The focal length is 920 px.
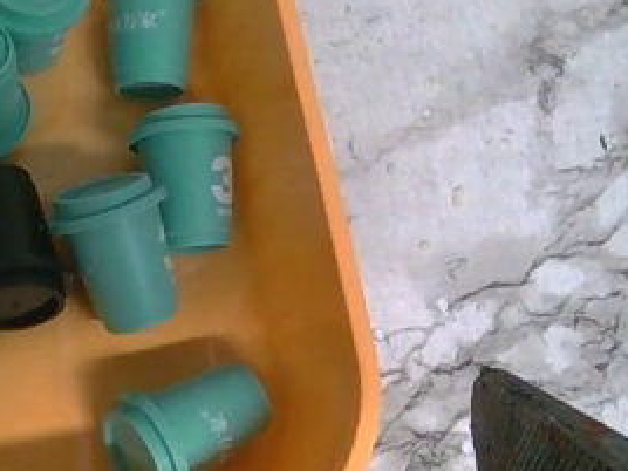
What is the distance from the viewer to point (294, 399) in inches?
10.73

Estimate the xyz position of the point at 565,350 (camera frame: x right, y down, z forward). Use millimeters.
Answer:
(90, 42, 338)

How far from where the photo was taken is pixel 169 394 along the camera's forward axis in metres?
0.256

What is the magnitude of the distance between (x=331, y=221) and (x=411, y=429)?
0.095 meters

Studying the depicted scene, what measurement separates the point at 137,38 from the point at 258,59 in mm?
43

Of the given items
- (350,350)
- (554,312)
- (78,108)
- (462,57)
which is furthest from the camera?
(462,57)

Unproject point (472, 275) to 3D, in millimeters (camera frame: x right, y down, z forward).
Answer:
(56, 15, 336)

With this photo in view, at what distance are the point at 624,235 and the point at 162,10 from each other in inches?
7.62

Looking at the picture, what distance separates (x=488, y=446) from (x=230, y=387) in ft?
0.436

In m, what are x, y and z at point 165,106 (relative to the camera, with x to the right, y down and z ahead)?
(-0.051, -0.044, 0.312)

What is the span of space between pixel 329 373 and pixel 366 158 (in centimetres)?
10.8

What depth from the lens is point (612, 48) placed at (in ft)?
1.281

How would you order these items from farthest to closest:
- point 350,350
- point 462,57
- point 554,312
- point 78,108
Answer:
point 462,57, point 554,312, point 78,108, point 350,350

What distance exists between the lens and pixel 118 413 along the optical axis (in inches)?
10.19

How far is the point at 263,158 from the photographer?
11.17 inches

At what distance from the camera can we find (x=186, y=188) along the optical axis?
0.916ft

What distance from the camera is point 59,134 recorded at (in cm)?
29.8

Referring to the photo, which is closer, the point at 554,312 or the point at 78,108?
the point at 78,108

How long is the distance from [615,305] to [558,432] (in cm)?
25.1

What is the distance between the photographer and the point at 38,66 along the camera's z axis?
29.6 centimetres

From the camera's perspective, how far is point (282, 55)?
0.873 ft

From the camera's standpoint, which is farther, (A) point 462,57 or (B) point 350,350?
(A) point 462,57

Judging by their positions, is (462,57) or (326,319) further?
(462,57)
